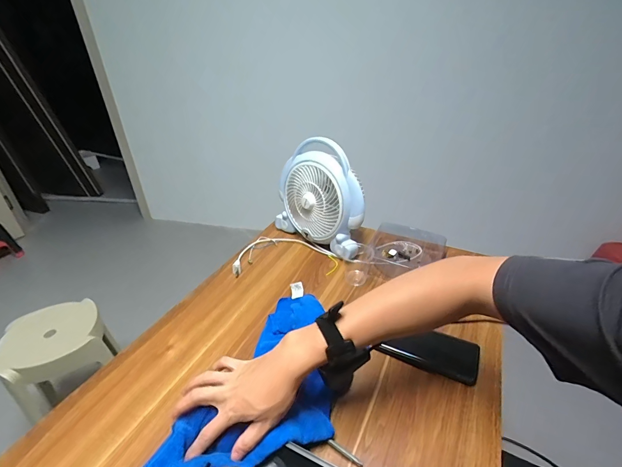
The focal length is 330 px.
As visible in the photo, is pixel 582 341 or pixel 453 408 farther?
pixel 453 408

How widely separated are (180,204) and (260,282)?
180.0cm

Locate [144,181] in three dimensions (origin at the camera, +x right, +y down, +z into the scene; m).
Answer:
(-1.168, -0.368, 2.296)

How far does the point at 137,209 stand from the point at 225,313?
222.5 cm

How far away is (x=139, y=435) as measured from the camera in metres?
0.453

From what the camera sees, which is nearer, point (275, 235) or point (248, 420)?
point (248, 420)

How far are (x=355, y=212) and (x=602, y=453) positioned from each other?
0.576 metres

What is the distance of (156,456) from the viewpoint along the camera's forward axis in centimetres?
37.9

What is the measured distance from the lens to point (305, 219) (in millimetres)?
819

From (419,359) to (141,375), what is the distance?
45.7 centimetres

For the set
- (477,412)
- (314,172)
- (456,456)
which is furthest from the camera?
(314,172)

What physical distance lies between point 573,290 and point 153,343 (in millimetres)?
617

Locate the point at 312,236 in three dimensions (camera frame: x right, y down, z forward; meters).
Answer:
(0.005, 0.008, 0.825)

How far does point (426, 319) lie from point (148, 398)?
1.411 feet

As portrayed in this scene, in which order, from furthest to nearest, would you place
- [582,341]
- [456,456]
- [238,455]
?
[456,456]
[238,455]
[582,341]

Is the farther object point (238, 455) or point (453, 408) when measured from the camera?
point (453, 408)

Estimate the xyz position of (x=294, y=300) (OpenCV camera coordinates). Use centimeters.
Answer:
(-3.3, 13.4, 65.8)

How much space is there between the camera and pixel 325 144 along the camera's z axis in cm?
74.8

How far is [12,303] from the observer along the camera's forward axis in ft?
6.948

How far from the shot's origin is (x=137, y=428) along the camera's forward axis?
0.462 metres

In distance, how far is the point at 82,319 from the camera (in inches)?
40.57

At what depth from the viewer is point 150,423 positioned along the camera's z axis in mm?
468

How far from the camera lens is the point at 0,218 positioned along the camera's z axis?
2.154m
